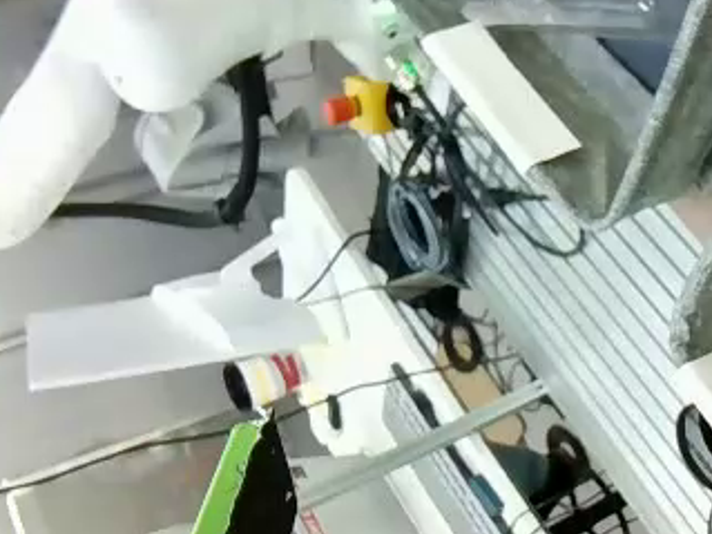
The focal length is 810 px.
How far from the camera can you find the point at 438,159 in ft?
2.832

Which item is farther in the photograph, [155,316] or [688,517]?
[155,316]

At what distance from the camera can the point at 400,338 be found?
2.969 ft

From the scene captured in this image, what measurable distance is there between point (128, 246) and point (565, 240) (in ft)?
7.595

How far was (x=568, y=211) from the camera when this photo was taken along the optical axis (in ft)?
1.346

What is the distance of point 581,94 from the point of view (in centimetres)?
45.9

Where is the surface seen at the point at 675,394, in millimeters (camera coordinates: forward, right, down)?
(597, 248, 102)

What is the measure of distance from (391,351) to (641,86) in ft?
1.851

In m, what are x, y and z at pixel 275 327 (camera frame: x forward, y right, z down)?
(1.075, -0.108, 0.080)

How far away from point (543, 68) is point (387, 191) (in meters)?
0.598

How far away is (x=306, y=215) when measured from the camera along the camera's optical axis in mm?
1088

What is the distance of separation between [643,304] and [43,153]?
55.7 centimetres

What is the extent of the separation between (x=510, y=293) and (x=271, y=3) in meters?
0.376

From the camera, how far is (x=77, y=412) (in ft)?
8.009

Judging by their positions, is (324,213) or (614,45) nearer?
(614,45)

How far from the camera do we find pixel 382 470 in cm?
82.6

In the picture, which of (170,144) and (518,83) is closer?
(518,83)

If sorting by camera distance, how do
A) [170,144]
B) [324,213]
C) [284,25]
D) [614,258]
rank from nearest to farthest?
[614,258], [284,25], [324,213], [170,144]

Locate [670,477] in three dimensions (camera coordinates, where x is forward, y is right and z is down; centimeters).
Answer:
(63.4, 26.1, 18.1)

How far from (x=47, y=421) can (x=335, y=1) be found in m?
2.013

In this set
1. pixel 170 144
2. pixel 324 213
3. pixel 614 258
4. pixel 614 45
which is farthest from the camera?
pixel 170 144

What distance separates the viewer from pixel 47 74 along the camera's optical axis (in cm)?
72.7

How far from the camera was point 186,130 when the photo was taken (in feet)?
8.178
